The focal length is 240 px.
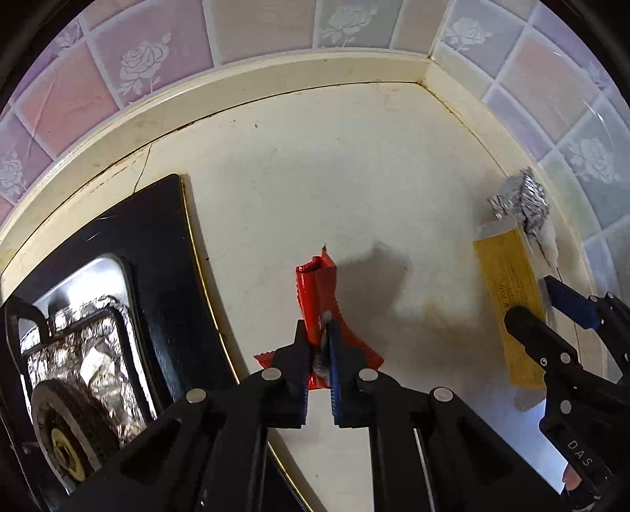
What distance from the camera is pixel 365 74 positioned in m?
0.212

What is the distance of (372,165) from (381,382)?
0.166m

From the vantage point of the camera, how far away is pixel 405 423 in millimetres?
54

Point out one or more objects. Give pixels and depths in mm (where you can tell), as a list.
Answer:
- foil-lined burner (70, 377)
- cream counter (315, 177): 176 mm
- red snack wrapper (315, 284): 108 mm
- raised cream ledge (275, 90): 198 mm
- black gas hob (129, 275): 136 mm

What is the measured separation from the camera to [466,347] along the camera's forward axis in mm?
143

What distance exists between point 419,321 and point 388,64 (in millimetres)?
282

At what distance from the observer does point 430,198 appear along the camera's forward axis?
0.178 metres

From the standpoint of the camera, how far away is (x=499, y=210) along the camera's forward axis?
6.52 inches

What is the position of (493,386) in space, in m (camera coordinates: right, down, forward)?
(0.141, 0.095, 0.134)

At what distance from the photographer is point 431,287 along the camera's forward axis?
0.155 metres

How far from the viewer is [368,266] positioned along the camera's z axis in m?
0.157

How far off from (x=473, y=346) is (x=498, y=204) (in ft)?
0.417

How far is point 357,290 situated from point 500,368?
13.9 centimetres

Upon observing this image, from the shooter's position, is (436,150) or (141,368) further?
(436,150)

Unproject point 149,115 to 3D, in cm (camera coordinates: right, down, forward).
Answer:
(-15.4, -14.0, 15.5)

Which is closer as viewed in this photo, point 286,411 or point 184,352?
point 286,411

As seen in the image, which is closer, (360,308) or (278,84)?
(360,308)

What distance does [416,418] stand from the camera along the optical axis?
0.205 feet
